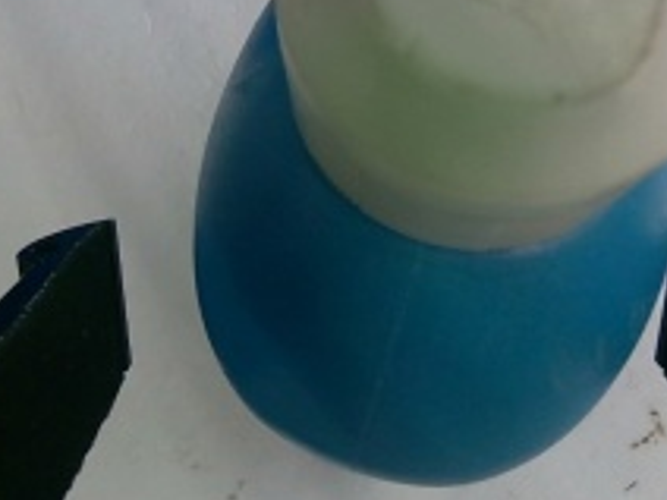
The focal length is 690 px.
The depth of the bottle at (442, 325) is 8.2 centimeters.
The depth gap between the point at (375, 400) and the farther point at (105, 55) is 16.1 centimeters.
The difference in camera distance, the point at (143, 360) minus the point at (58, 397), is 15.0 centimeters.
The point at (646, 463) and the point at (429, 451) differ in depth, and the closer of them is the point at (429, 451).
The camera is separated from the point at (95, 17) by 26.3 centimeters.
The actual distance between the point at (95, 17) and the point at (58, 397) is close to 22.4 centimeters.
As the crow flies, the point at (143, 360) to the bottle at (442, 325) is 16.7 centimeters.
